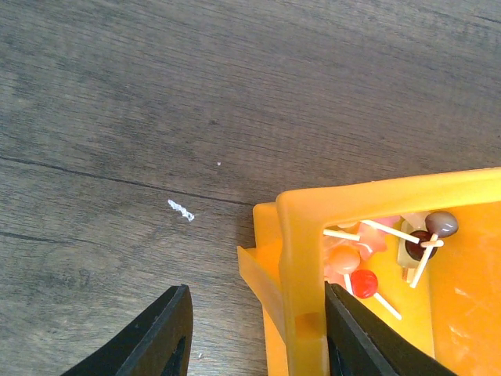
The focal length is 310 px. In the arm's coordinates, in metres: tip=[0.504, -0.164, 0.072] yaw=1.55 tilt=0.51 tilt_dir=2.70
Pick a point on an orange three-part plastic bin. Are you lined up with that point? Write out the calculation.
Orange three-part plastic bin: pixel (451, 313)
Going straight down, the gripper lands at: (255, 302)
Error right in the image ≈ 0.118 m
Error up in the image ≈ -0.031 m
Image right, in the arm's axes = (cos(yaw), sin(yaw)) = (cos(1.55), sin(1.55)) = (0.021, 1.000)
Image up, in the arm's axes = (-sin(yaw), cos(yaw)) = (-1.000, 0.021)
Move = error right × image right + error up × image up = 0.118 × (0.021, 1.000) + (-0.031) × (-1.000, 0.021) = (0.033, 0.117) m
Target = tip + move = (0.504, -0.164) + (0.033, 0.117) = (0.537, -0.047) m
Distance to move = √(0.033² + 0.117²) = 0.122 m
Lined up (within 0.02 m)? 0.122 ≥ 0.02, so no
